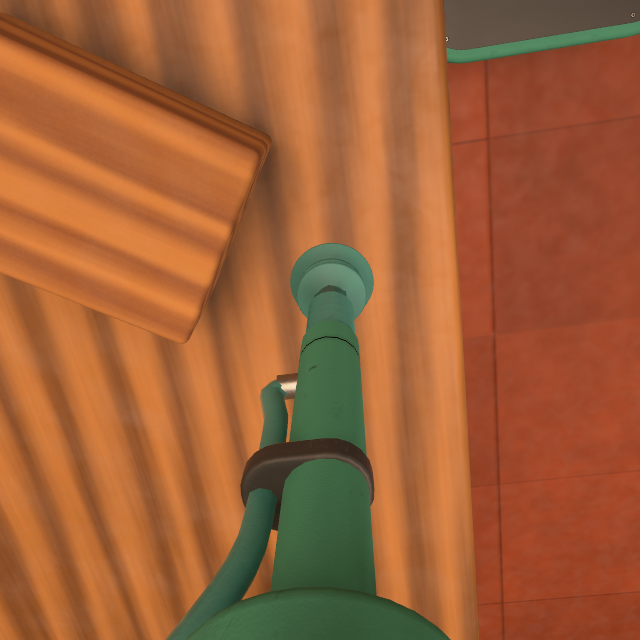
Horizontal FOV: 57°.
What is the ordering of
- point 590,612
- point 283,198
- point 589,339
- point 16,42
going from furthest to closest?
point 590,612 → point 589,339 → point 283,198 → point 16,42

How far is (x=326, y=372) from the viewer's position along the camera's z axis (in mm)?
149

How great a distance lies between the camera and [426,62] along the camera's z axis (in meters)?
0.443

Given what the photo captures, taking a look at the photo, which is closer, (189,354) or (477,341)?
(189,354)

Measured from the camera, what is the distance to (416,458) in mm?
598

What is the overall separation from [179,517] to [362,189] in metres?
0.406

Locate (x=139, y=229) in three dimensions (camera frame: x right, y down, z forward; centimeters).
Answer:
(-12.7, -6.4, 41.1)

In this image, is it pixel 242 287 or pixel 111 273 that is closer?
pixel 111 273

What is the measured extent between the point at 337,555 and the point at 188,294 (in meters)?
0.354

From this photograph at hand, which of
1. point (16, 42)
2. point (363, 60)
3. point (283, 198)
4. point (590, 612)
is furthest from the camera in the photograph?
point (590, 612)

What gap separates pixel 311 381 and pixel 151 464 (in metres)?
0.513

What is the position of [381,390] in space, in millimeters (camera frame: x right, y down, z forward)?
(59, 68, 565)

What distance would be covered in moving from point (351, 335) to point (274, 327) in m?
0.369

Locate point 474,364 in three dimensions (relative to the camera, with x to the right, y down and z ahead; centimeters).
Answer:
(41.5, 11.9, 156.9)

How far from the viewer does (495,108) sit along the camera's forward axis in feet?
4.260

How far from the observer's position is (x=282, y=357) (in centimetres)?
55.3

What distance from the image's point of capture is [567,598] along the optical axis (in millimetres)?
1924

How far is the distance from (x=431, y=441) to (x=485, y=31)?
2.502 ft

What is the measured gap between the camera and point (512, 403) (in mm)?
1617

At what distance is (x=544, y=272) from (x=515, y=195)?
0.215 meters

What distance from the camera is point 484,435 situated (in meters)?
1.664

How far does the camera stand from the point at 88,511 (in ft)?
2.098

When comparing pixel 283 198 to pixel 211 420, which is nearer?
pixel 283 198
